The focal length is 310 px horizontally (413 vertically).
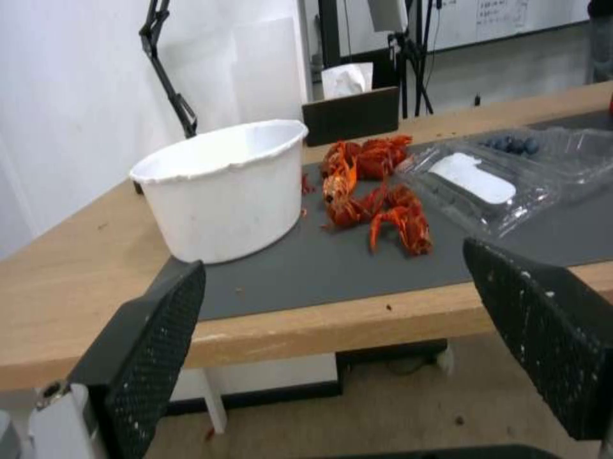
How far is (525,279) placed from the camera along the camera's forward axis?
0.09 metres

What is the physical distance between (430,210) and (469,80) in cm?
302.5

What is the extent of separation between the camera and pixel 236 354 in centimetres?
27.3

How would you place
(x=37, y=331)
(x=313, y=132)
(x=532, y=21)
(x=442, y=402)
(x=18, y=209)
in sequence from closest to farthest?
1. (x=37, y=331)
2. (x=313, y=132)
3. (x=18, y=209)
4. (x=442, y=402)
5. (x=532, y=21)

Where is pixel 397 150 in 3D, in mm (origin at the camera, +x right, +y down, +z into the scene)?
(158, -107, 536)

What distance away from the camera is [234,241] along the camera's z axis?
35.8 cm

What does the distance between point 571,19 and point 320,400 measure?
3138mm

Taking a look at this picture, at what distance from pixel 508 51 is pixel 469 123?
2.75 m

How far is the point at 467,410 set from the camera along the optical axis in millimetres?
1059

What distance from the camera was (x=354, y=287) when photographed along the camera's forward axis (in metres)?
0.29

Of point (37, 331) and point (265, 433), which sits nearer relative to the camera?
point (37, 331)

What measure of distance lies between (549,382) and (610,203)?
14.63 inches

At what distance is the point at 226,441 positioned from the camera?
1.13 m

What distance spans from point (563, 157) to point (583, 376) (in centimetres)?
44.5

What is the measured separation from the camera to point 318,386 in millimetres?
1183

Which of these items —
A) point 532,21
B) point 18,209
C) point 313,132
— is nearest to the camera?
point 313,132

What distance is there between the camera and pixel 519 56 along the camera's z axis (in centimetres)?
278.7

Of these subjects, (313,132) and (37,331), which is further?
(313,132)

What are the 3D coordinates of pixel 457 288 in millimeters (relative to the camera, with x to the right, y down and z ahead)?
(132, 36, 269)

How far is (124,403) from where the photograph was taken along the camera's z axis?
7.0 cm

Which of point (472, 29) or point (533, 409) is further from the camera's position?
point (472, 29)

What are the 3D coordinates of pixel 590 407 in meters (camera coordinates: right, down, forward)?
(0.062, 0.028, 0.067)

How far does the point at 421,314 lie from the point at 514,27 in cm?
315.4
